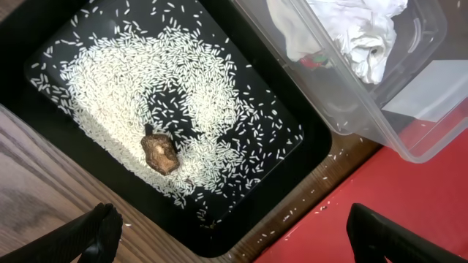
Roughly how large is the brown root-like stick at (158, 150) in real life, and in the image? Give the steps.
Real size ≈ 4.4 cm
Endpoints: (153, 134), (167, 175)
Size in the image = √((167 − 153)² + (175 − 134)²) = 43 px
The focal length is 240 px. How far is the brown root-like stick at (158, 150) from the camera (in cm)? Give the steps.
Depth = focal length × real size / size in the image = 240 × 4.4 / 43 = 24.6 cm
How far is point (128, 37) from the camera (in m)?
0.218
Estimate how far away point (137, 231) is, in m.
0.266
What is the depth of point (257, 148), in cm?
27.0
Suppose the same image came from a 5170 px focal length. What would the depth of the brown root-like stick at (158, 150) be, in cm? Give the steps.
Depth = focal length × real size / size in the image = 5170 × 4.4 / 43 = 529.0 cm
